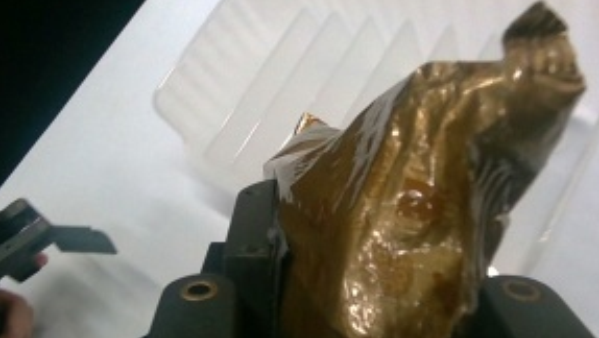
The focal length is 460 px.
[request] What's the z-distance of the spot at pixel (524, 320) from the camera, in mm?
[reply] ~66 mm.
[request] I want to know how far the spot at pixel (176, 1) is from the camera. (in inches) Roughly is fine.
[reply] ~20 in.
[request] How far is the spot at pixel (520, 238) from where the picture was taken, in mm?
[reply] ~241 mm.
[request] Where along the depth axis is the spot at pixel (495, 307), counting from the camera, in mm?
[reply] ~70 mm.
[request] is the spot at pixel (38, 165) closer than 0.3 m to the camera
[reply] No.
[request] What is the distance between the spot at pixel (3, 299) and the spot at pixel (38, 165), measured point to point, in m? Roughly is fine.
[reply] ~0.21 m.
